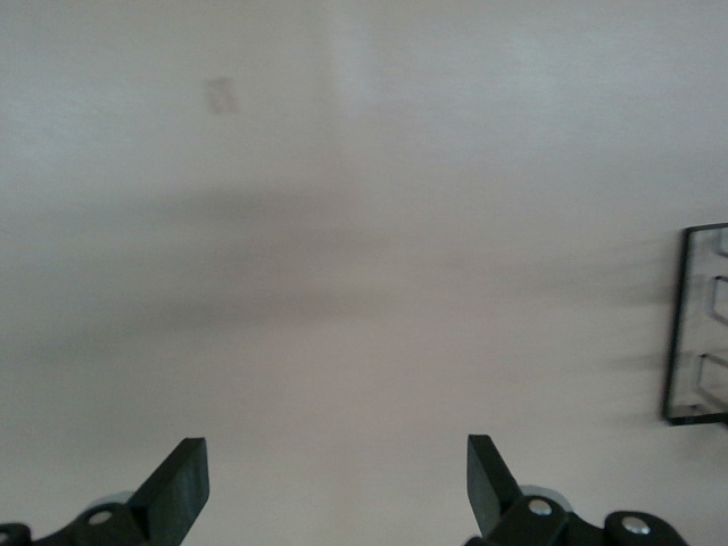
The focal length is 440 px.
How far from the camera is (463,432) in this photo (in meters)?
0.498

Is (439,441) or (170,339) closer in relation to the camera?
(170,339)

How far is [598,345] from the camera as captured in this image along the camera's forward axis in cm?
46.8

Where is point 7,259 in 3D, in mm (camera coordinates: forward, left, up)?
(431, 355, 18)

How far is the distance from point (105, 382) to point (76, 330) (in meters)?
0.064

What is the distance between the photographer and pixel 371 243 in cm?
43.2

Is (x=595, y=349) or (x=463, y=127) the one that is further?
(x=595, y=349)

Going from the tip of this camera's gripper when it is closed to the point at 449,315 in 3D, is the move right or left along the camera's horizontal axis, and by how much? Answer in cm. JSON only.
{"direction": "right", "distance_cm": 9.5}

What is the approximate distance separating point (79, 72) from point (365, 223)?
284 mm

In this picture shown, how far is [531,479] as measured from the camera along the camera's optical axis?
0.518 metres

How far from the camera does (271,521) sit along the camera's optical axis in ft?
1.741

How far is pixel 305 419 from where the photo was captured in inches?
19.24

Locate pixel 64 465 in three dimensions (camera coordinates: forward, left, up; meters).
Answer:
(0.503, 0.349, -0.216)

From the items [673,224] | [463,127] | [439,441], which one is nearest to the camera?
[463,127]

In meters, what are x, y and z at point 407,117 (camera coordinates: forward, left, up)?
(0.397, -0.036, 0.145)

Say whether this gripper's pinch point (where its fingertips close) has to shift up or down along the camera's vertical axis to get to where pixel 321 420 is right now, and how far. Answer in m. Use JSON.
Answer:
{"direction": "down", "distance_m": 0.096}

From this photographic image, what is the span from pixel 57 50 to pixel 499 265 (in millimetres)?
444

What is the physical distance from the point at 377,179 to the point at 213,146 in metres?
0.153

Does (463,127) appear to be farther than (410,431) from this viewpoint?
No

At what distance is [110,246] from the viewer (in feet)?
1.405

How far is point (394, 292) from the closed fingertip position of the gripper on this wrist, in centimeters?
28.9

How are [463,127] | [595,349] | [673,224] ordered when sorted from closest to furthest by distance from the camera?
[463,127] → [673,224] → [595,349]

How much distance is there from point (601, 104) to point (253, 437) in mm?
490

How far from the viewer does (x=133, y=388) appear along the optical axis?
0.475 m

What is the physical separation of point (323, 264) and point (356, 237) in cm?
4.3

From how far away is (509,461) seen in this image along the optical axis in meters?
0.510

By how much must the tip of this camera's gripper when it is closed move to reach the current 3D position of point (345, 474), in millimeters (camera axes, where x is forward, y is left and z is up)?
(348, 16, -167)
